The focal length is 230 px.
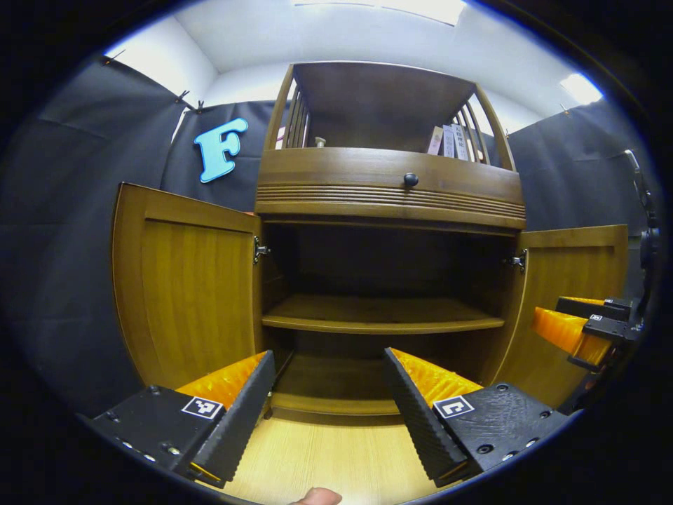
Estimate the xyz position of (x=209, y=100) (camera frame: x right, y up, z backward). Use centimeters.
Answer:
(-70.6, 96.2, -81.2)

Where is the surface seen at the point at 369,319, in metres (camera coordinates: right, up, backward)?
(0.065, -0.151, -0.424)

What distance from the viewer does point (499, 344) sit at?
0.341 m

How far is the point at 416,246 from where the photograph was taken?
0.703m

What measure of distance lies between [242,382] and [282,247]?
1.517 feet

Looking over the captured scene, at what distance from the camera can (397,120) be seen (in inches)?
26.57

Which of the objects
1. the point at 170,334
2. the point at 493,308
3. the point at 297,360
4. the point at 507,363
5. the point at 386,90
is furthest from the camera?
the point at 297,360

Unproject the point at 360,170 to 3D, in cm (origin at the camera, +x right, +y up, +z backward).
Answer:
(4.1, 15.7, -35.5)

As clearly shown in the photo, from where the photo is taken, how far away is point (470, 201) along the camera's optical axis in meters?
0.344

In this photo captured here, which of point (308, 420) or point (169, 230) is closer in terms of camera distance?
point (169, 230)

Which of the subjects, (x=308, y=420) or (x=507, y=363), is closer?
(x=507, y=363)

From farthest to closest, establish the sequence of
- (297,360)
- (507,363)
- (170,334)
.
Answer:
(297,360) → (507,363) → (170,334)

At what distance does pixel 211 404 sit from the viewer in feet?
0.213

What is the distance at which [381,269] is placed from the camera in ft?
2.325

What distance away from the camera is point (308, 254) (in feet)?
2.330

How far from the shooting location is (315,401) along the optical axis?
0.449 metres

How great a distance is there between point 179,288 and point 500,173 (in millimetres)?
577

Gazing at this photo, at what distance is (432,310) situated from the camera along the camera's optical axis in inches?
18.85

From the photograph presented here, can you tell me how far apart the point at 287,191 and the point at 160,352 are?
32.7cm

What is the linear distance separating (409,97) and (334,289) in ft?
2.569

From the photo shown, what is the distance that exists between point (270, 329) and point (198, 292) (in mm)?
271

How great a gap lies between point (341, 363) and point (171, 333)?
0.628 m
